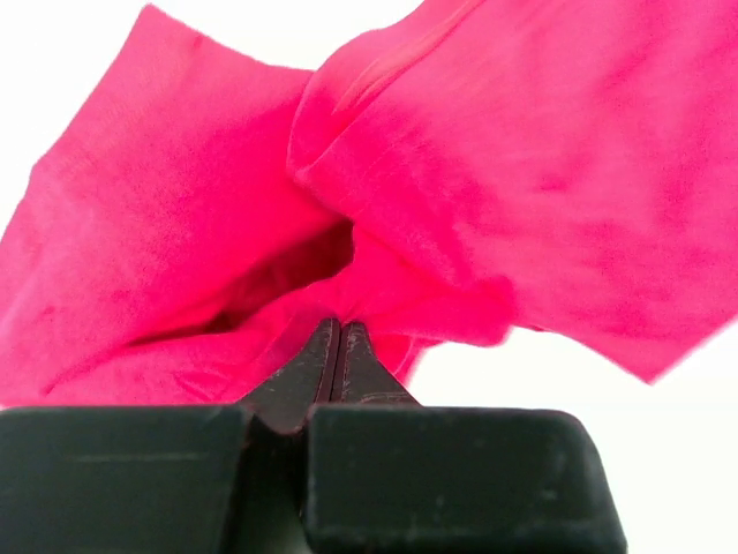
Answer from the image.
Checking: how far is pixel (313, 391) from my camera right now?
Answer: 0.088m, roughly.
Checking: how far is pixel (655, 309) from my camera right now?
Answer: 0.218m, roughly.
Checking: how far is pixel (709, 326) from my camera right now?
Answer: 0.221m, roughly.
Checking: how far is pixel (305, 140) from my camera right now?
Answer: 0.185m, roughly.
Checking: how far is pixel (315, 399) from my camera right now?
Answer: 0.084m, roughly.
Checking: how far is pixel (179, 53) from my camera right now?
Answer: 0.185m, roughly.
